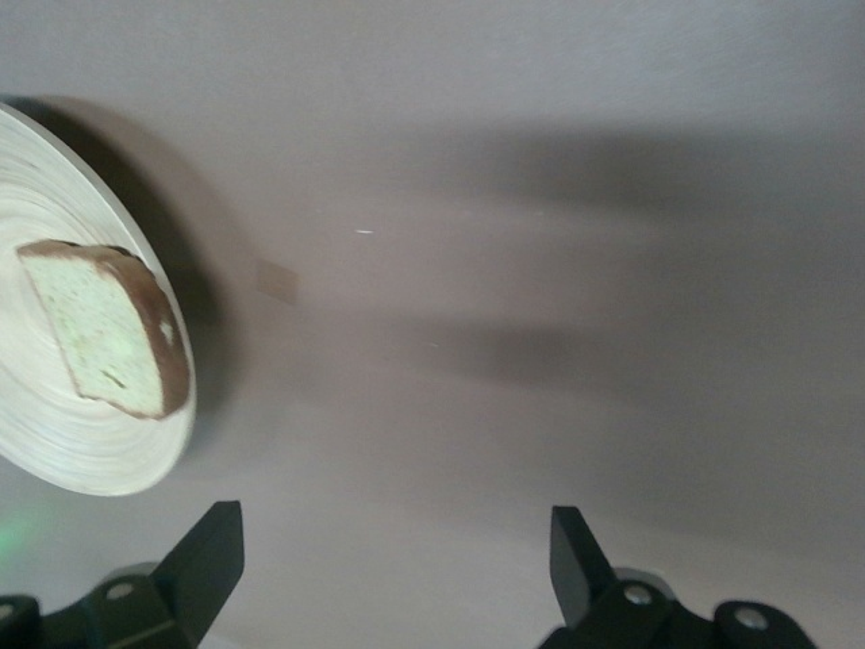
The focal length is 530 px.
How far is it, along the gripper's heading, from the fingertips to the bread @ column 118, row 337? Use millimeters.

To be level with the bread @ column 118, row 337, the gripper must still advance 151mm.

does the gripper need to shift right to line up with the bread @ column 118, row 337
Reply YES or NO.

NO

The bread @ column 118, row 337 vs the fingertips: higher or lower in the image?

The bread @ column 118, row 337 is higher in the image.

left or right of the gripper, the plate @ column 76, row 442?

Relative to my fingers, the plate @ column 76, row 442 is on my left.

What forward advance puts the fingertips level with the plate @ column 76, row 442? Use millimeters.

To be level with the plate @ column 76, row 442, the gripper must still advance 252mm.

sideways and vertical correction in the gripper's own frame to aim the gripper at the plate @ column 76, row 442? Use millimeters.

The in-plane displacement from the gripper axis to the plate @ column 76, row 442 amounts to 278mm to the left and 63mm down.

